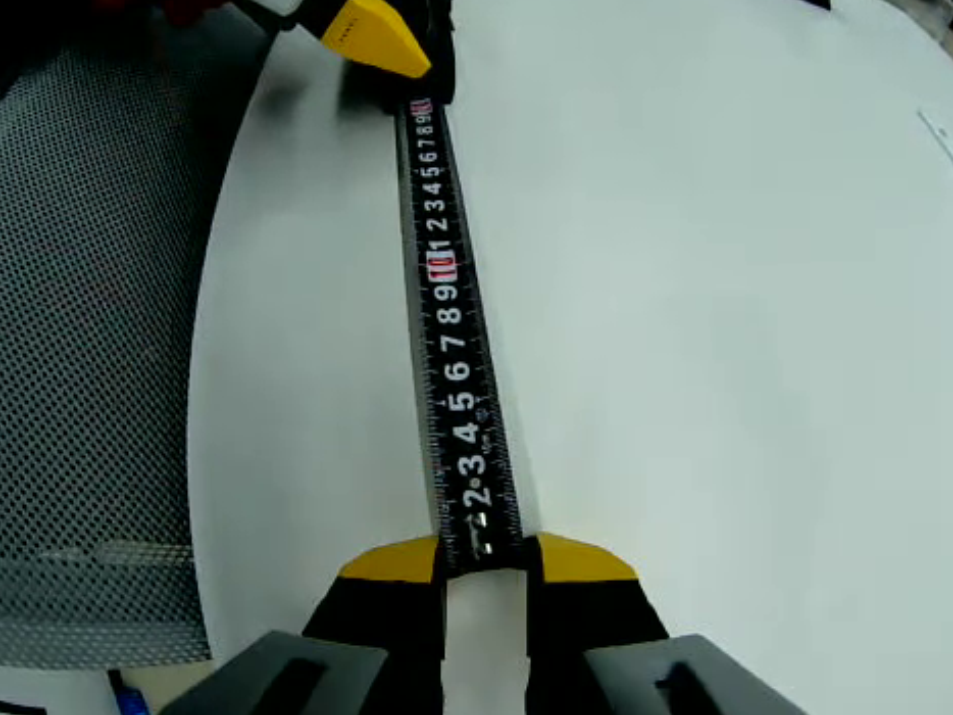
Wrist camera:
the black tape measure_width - 2.2 centimeters
